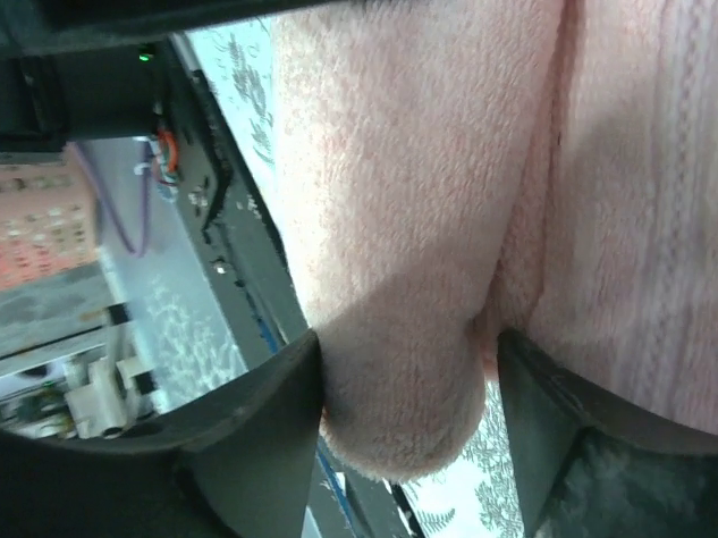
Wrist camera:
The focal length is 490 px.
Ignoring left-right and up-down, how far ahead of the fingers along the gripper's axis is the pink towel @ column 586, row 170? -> 19 mm
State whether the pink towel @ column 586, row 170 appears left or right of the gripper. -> Right
